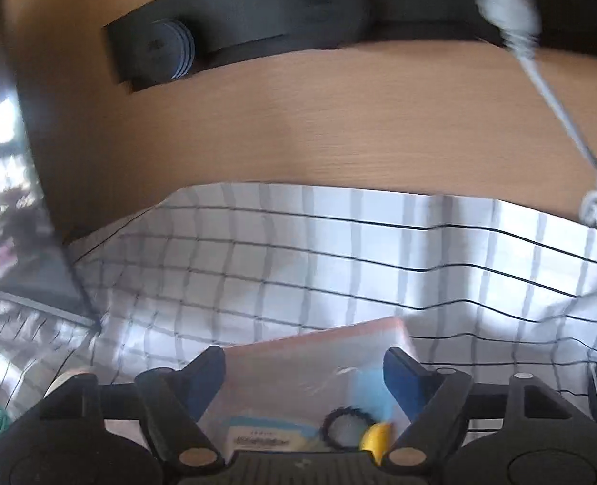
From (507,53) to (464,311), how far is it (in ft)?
0.773

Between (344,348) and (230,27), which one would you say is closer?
(230,27)

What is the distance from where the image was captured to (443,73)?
0.237m

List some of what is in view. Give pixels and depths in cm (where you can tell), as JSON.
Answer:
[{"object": "white cable", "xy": [560, 105]}, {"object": "black ring-shaped band", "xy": [343, 429]}, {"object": "wooden panel", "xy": [323, 114], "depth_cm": 28.9}, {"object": "flat light packet", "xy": [264, 433], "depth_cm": 29.9}]

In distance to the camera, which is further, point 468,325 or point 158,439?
point 468,325

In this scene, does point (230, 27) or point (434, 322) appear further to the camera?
point (434, 322)

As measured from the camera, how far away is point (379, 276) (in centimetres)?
31.7

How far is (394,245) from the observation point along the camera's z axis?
0.991 feet

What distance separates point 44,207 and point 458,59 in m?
0.377

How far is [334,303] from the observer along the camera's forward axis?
0.344 metres

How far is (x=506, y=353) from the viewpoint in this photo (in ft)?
0.984

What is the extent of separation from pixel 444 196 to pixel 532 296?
12.0 cm

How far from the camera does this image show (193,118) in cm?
32.9

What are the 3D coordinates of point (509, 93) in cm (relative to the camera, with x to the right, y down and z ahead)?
(16.3, -11.9, 22.4)

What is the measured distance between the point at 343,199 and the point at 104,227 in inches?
12.69

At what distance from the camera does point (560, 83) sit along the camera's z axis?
202 mm

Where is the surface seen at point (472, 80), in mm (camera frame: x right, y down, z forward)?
(133, -127, 231)

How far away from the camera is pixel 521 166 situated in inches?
9.78
